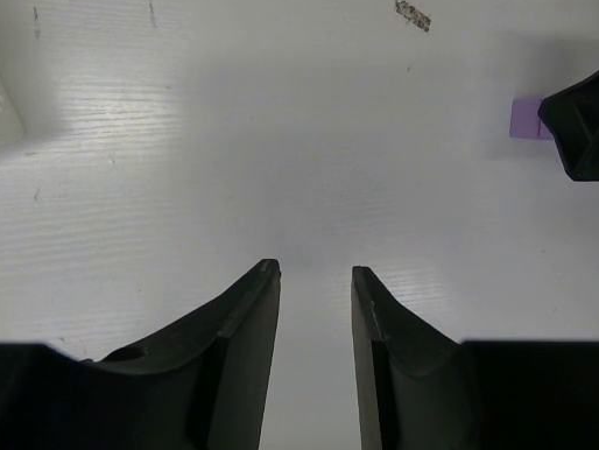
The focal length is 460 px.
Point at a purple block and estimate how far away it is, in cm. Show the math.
Position in the image: (526, 126)
Opposite edges: (530, 97), (530, 138)
Apparent size = 138 - 97 = 41 px
Physical size ≈ 3.1 cm
Depth = focal length × physical size / apparent size = 460 × 3.1 / 41 = 34.8 cm
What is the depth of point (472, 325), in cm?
40.0
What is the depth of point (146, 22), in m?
0.277
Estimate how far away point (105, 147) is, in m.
0.285
